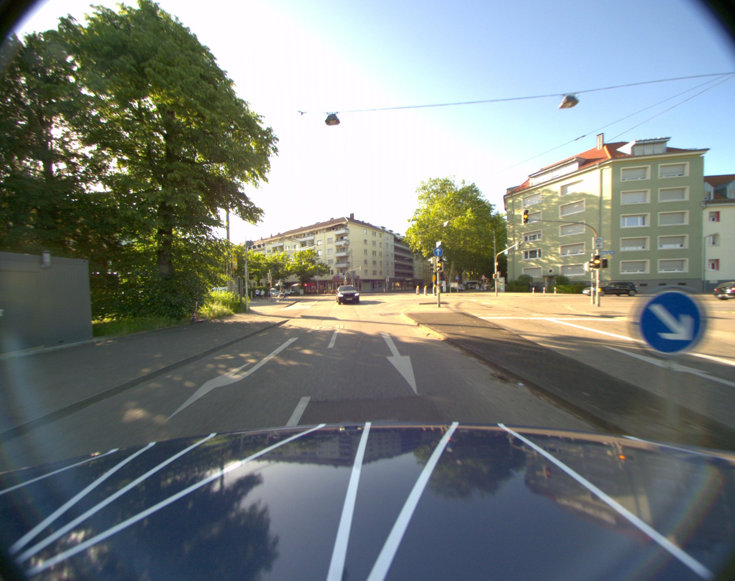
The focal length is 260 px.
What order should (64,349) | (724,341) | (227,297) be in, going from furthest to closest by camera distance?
1. (227,297)
2. (64,349)
3. (724,341)

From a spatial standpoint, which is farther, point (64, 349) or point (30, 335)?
point (64, 349)

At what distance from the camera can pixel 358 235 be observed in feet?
217

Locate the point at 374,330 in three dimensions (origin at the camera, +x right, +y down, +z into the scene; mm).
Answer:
(199, 1423, 9819)

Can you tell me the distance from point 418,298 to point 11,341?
18.6 metres

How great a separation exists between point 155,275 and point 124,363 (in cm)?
854

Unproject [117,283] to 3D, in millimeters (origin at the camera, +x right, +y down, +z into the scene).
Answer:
(-11219, -439, 11529)

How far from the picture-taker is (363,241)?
6789cm

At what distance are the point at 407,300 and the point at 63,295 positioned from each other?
15.7 meters

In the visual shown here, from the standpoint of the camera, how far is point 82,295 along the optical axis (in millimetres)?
8234

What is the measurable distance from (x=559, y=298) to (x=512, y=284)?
24519 millimetres

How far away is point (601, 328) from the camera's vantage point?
761 centimetres

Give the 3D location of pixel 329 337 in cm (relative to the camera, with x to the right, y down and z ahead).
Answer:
(-132, 148, 872)

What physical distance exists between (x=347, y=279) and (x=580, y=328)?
52.5m

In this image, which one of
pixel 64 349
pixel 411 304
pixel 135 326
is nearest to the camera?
pixel 64 349

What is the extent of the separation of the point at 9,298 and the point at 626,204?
49775mm

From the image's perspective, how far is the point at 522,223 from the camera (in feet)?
140

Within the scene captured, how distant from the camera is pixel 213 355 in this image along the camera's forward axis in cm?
692

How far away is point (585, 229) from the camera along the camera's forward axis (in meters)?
35.1

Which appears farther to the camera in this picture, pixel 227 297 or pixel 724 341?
pixel 227 297

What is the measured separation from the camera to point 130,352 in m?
7.05

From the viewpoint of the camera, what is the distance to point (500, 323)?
25.8 feet

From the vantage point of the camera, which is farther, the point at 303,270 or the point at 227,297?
the point at 303,270
